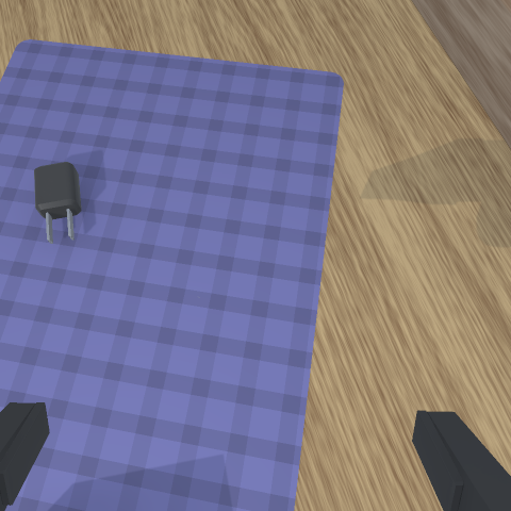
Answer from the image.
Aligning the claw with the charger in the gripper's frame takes 10.6 centimeters left and 1.7 centimeters up.
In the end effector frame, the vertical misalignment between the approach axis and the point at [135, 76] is 8.1 centimeters up.
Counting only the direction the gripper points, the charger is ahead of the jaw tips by 17.7 centimeters.
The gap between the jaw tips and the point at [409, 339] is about 17.1 centimeters.
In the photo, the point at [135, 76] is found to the left of the gripper.
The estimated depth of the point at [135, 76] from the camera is 35.7 centimeters.
